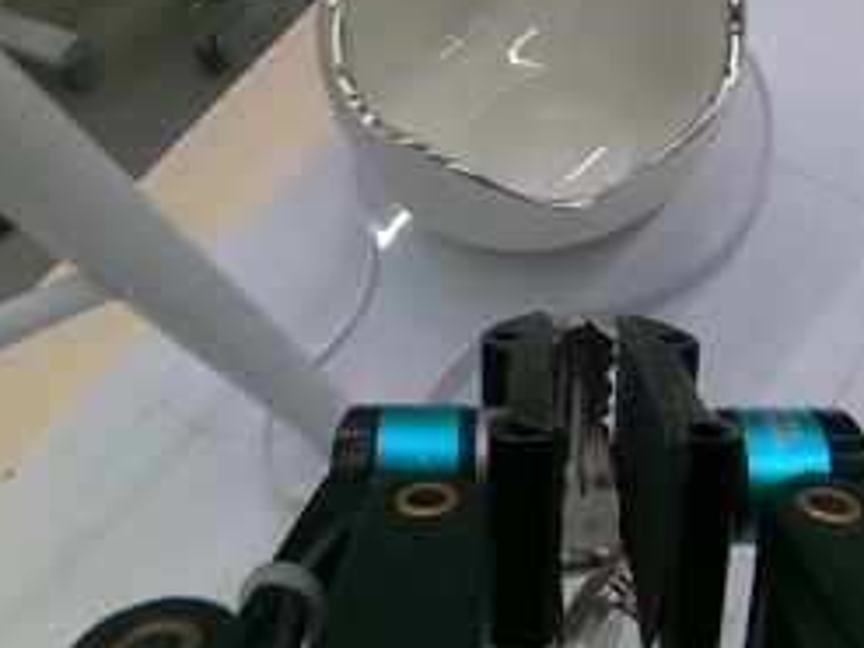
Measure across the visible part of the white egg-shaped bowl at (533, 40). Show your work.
Real size ≈ 12.1 cm
Edges: (327, 87), (732, 87)
Size in pixels = 732 − 327 = 405 px
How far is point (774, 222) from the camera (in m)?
0.287
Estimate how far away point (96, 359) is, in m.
0.322
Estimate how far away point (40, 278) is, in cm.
118.5
